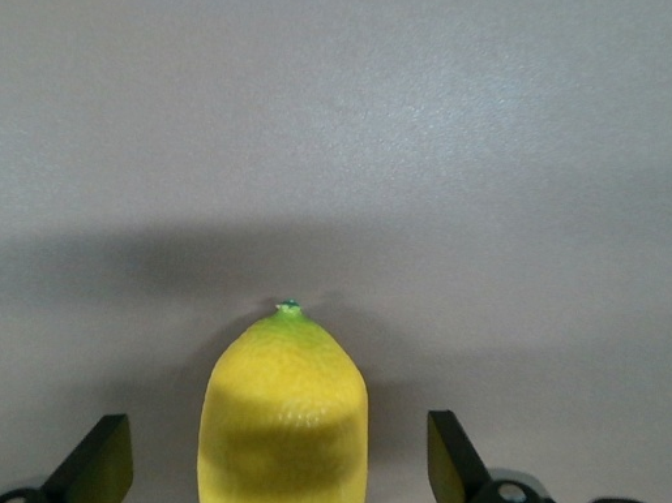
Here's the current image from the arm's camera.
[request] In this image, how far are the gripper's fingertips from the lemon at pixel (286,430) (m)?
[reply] Distance is 0.009 m.
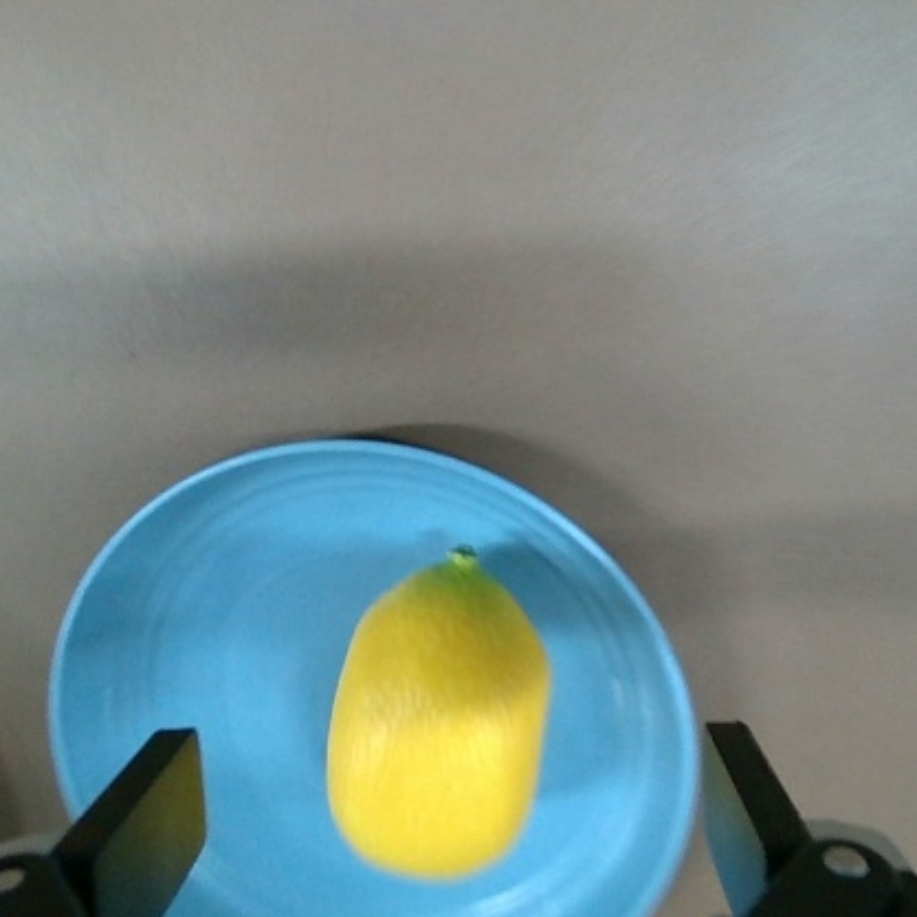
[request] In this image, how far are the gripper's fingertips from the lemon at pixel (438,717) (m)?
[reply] Distance is 0.048 m.
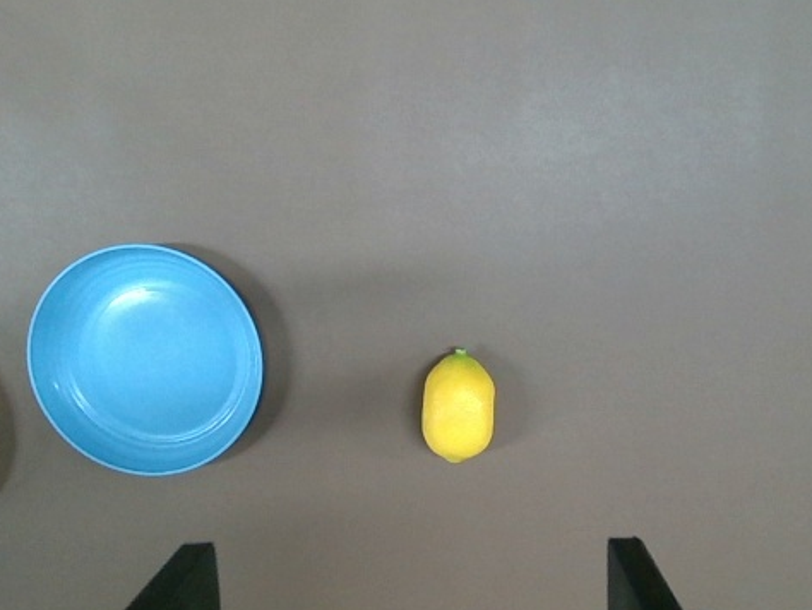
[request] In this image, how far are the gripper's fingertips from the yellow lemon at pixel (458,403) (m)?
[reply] Distance is 0.355 m.
